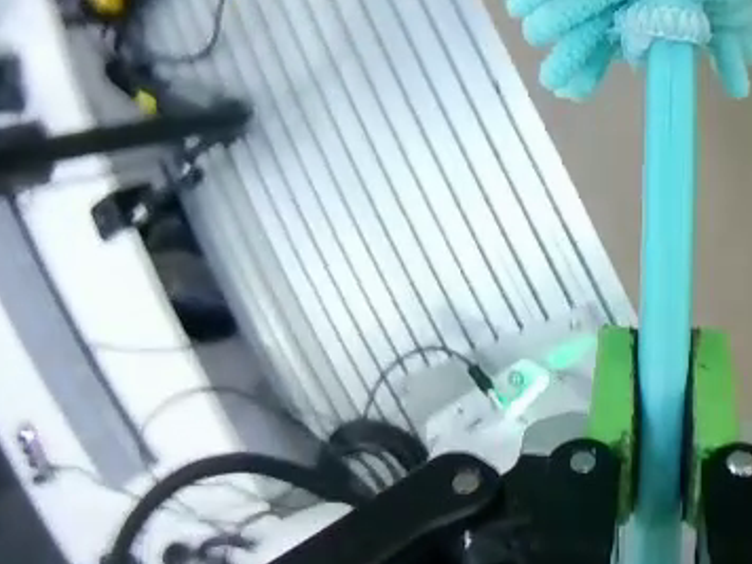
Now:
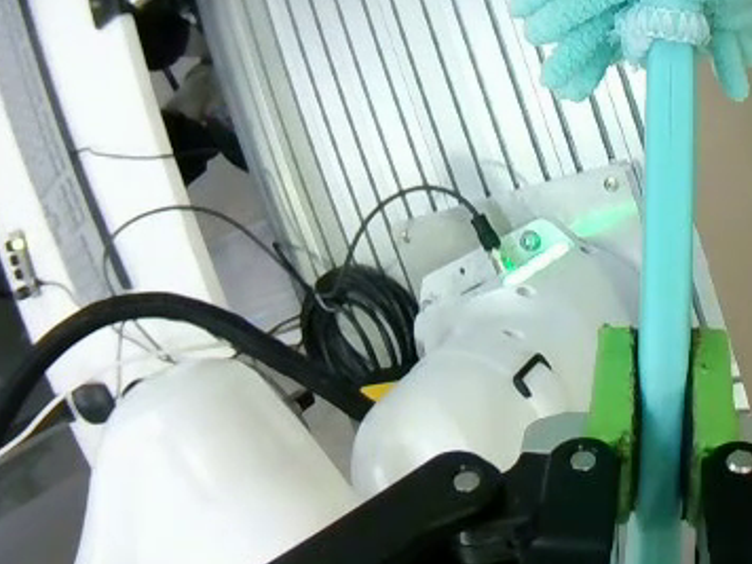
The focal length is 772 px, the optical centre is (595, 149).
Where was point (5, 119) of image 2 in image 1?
[2, 324]
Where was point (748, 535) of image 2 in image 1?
on the gripper
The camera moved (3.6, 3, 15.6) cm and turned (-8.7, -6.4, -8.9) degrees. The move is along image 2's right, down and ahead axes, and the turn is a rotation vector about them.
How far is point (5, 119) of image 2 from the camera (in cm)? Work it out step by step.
Match in image 1: (2, 324)
Lens distortion: too large to triangulate
Depth by eye ≈ 96.0 cm
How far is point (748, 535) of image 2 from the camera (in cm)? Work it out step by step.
Match in image 1: it moves with the camera, so can't triangulate
Depth by eye ≈ 8.8 cm
